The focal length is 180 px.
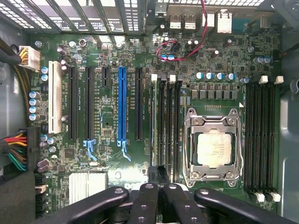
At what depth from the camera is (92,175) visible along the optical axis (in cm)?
22.9

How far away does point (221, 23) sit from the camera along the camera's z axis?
0.680 feet

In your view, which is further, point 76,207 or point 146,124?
point 146,124

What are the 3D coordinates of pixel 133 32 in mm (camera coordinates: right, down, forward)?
(-19, -101, 225)

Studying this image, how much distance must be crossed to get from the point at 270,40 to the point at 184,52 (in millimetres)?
118

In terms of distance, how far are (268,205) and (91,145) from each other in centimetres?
24.7

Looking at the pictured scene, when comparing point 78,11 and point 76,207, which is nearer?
point 76,207

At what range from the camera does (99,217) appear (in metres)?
0.088

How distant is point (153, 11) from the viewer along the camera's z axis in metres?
0.210

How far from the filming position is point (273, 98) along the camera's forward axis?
23.8 centimetres

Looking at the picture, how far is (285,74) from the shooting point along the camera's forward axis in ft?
0.775

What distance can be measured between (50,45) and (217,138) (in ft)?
0.793

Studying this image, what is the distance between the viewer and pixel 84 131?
230 millimetres

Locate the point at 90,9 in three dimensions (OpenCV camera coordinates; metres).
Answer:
(-0.057, -0.101, 0.176)

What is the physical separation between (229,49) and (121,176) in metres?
0.217

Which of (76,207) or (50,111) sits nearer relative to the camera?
(76,207)

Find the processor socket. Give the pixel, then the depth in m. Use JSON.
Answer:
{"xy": [214, 147], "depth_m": 0.233}

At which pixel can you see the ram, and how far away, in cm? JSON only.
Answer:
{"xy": [156, 126], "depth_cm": 23.2}

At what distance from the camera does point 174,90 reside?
9.22 inches
